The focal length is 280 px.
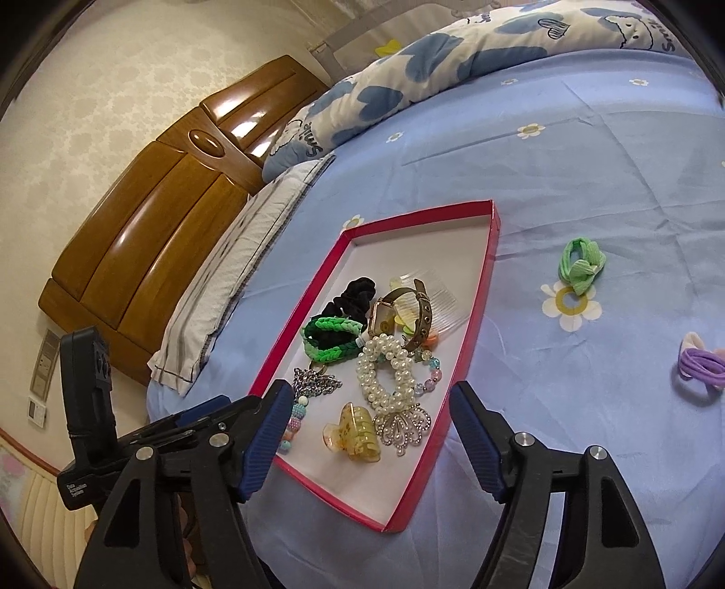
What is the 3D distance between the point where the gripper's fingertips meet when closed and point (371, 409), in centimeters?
9.2

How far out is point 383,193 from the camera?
1.388 feet

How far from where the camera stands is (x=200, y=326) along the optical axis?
1.658ft

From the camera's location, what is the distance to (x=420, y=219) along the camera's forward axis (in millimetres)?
301

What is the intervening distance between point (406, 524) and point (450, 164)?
42.2cm

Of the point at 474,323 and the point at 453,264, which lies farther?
the point at 453,264

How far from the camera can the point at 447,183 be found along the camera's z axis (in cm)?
33.4

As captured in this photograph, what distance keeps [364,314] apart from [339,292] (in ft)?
0.246

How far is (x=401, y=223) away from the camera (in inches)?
12.57

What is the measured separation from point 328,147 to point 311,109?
0.225 meters

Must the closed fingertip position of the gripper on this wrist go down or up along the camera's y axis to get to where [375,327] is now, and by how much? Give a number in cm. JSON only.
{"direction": "up", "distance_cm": 2.3}

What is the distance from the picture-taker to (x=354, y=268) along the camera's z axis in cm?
35.0

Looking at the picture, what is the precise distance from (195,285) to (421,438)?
76.6cm

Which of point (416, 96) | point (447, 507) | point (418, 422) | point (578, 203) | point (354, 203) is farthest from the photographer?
point (416, 96)

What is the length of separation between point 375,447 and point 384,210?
320mm

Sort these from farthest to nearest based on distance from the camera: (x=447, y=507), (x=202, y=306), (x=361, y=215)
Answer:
1. (x=202, y=306)
2. (x=361, y=215)
3. (x=447, y=507)

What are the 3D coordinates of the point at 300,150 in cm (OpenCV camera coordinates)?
(-22.8, -53.9, 80.3)

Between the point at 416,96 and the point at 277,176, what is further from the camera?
the point at 277,176

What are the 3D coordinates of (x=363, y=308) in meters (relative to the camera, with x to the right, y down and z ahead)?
(-0.005, -0.003, 0.274)

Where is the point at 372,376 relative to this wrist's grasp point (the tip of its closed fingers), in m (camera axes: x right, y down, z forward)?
(0.002, 0.014, 0.083)

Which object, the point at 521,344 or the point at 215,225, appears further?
the point at 215,225

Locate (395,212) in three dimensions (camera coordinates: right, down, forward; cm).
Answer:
(3.7, -13.7, 36.9)

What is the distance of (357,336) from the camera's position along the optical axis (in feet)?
0.840

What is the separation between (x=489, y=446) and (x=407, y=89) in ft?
2.829

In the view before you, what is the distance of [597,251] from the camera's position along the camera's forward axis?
5.85 inches

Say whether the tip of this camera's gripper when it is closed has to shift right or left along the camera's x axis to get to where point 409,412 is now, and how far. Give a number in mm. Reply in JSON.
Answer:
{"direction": "right", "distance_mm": 26}

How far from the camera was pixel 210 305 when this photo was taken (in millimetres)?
528
